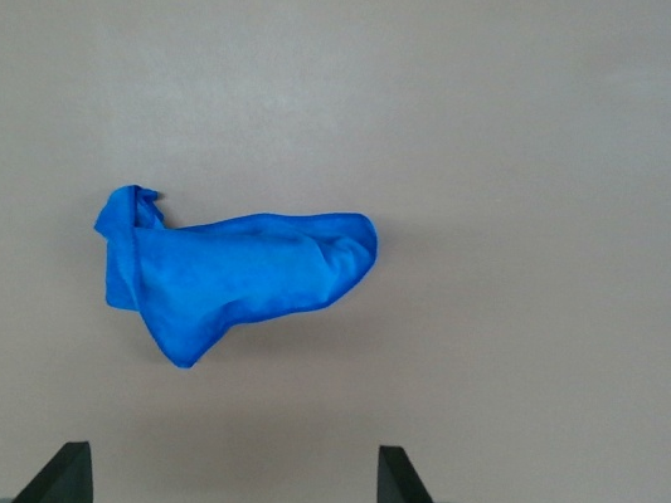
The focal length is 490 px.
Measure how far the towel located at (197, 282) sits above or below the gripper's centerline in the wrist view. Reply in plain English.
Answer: Aligning the fingers with the towel located at (197, 282), as seen in the wrist camera, takes a vertical move of 24 mm up.
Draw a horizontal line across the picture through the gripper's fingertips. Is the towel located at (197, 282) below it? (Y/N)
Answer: N.
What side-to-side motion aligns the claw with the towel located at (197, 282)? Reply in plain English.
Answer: Relative to the jaws, the side-to-side position of the towel located at (197, 282) is 54 mm left.
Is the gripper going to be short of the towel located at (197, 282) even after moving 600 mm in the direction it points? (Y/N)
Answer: N
